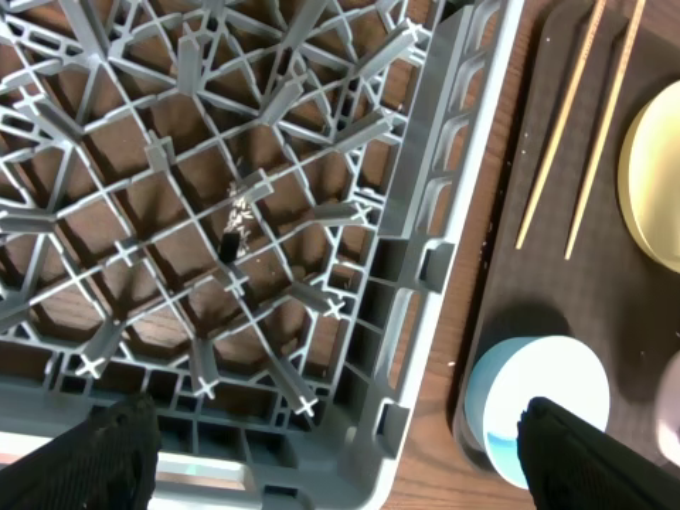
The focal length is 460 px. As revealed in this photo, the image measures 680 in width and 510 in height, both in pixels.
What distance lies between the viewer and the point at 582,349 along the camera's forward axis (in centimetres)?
36.1

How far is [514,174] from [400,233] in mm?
141

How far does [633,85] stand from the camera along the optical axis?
42.3 centimetres

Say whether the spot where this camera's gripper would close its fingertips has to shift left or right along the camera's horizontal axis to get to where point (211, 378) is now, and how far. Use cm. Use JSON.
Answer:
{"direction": "left", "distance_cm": 7.8}

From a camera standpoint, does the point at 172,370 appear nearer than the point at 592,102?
Yes

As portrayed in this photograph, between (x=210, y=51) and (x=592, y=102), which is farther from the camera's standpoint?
(x=592, y=102)

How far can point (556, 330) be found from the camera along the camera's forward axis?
0.407 m

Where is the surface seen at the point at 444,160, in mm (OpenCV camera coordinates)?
(65, -59, 286)

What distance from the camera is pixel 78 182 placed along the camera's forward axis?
0.276 m

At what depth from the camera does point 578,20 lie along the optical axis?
39.8 cm

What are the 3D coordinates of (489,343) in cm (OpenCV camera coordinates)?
(12.5, 7.4, 38.4)

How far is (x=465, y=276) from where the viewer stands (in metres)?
0.375

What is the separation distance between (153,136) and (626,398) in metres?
0.471

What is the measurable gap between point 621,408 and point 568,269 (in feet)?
0.499

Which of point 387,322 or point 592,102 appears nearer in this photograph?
point 387,322

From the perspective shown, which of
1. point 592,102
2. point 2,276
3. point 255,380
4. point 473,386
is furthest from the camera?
point 592,102

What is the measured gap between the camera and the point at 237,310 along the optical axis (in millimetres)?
314

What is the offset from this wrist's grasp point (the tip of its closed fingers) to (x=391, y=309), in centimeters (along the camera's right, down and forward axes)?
(3.3, 0.1, 19.6)

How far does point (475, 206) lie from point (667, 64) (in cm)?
25.6

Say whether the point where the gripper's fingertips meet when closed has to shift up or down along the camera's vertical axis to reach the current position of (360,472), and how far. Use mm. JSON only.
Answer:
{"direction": "down", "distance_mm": 95}

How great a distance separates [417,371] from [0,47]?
0.981ft

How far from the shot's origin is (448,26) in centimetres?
32.3

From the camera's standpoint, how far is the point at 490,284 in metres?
0.381

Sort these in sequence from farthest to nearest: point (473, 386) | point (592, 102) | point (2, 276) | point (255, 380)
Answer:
point (592, 102), point (473, 386), point (255, 380), point (2, 276)

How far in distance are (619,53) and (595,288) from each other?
0.215 meters

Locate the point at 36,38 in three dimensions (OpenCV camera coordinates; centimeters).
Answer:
(-17.6, -12.5, 26.4)

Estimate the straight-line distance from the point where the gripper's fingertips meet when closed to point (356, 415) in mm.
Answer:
224
